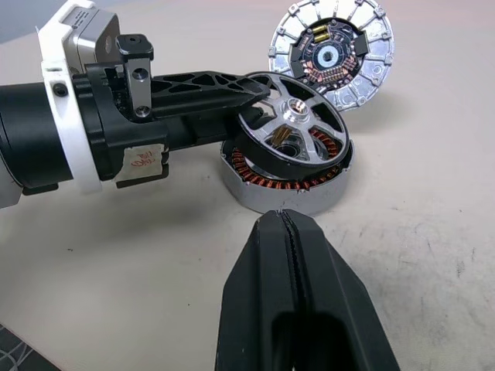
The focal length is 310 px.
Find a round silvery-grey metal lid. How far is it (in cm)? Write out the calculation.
Position in the image: (334, 45)
Edge pixels: (286, 14), (387, 74)
Apparent span = sqrt((387 - 286)^2 + (74 - 14)^2) = 117 px
Physical span: about 9.0 cm
Depth = focal length * physical span / apparent span = 310 * 9.0 / 117 = 23.8 cm
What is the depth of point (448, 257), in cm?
17.5
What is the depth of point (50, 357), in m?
0.153
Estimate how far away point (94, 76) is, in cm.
13.7
